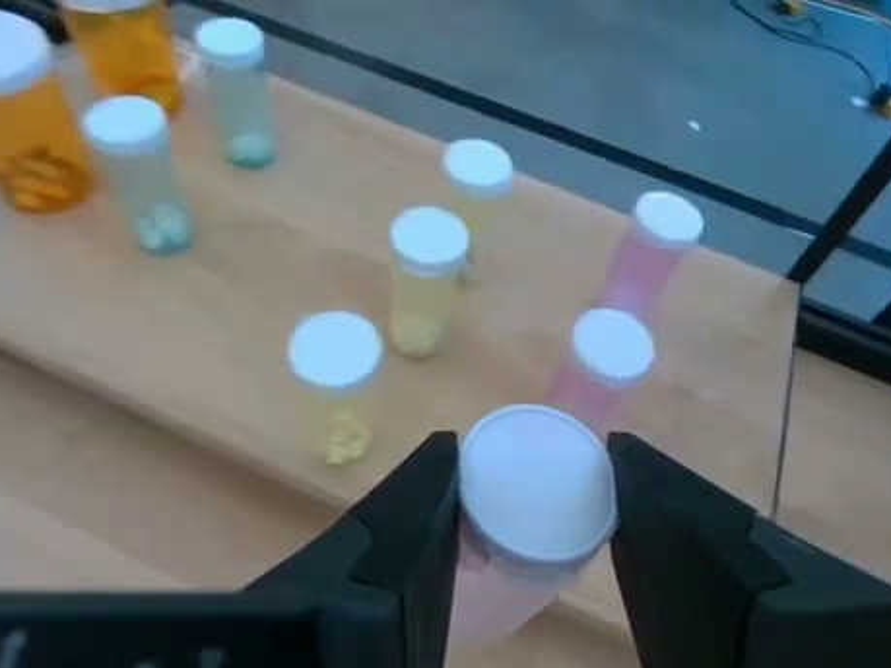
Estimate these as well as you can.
shallower of the white cap located at (336, 340) and the pink bottle located at (664, 232): white cap
grip width for the white cap located at (336, 340) (centimetres): 3
Distance (the white cap located at (336, 340), the pink bottle located at (664, 232)) (centimetres): 13
